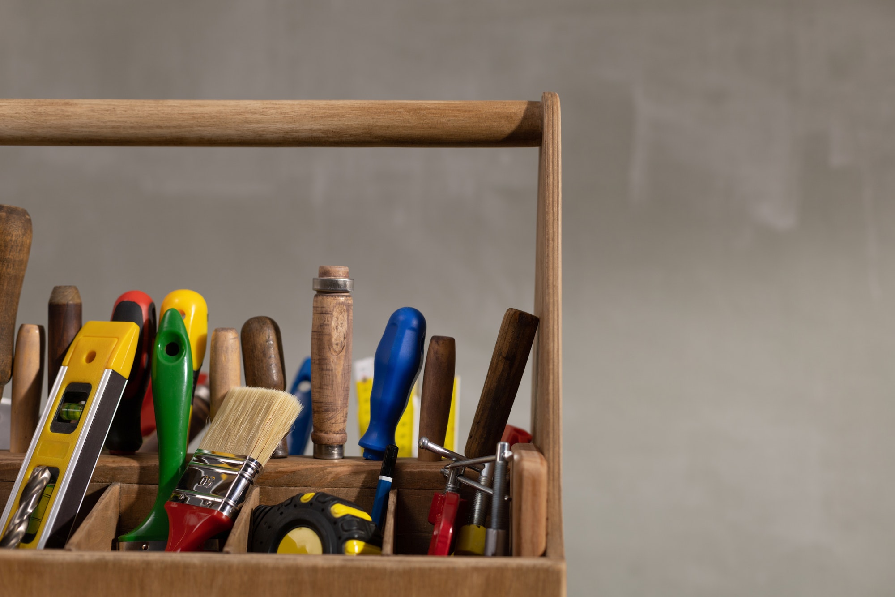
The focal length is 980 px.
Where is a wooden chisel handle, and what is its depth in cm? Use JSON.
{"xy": [330, 360], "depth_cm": 65.6}
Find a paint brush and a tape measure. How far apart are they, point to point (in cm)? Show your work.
Paint brush: at (227, 464), depth ≈ 59.4 cm
Tape measure: at (314, 527), depth ≈ 57.3 cm
Gap in the image plane ≈ 6.5 cm
Depth gap = 59.4 - 57.3 = 2.1 cm
Straight-line distance = sqrt(gap in the image plane^2 + depth gap^2) = sqrt(6.5^2 + 2.1^2) = 6.8 cm
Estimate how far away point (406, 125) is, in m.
0.647
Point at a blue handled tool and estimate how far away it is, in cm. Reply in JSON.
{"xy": [394, 378], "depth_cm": 66.2}
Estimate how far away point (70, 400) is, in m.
0.588
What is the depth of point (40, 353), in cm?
68.7
